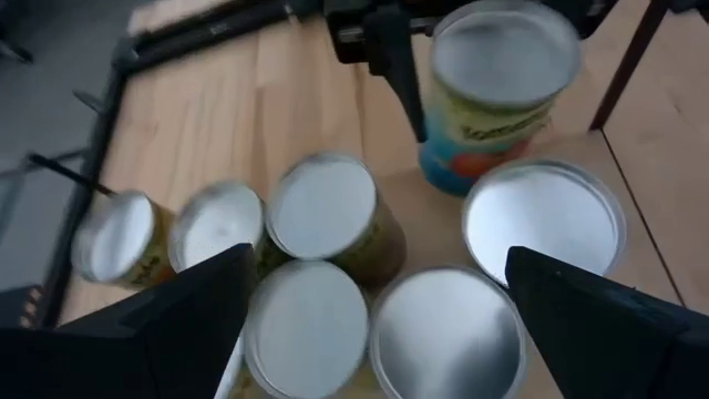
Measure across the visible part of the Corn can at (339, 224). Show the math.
Real size ≈ 5.6 cm
Endpoints: (326, 258), (364, 166)
Size in pixels = √((364 - 326)² + (258 - 166)²) = 100 px
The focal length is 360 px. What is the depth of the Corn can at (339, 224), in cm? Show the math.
Depth = focal length × real size / size in pixels = 360 × 5.6 / 100 = 20.2 cm
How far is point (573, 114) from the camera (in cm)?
32.4
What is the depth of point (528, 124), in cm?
17.7
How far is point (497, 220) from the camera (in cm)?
17.2
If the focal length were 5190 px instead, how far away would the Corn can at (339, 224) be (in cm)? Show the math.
Depth = focal length × real size / size in pixels = 5190 × 5.6 / 100 = 290.6 cm
